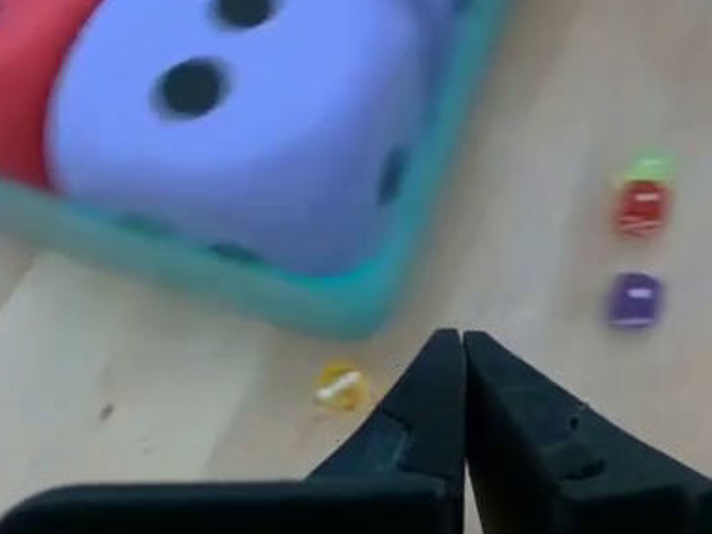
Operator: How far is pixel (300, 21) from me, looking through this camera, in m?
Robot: 0.142 metres
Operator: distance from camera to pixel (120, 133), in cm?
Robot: 13.9 centimetres
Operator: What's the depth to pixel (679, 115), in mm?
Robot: 211 millimetres
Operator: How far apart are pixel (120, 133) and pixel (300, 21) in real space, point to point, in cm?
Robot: 4.8 centimetres
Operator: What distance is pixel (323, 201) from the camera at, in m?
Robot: 0.141 metres
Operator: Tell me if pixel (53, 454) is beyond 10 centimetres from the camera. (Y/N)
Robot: Y
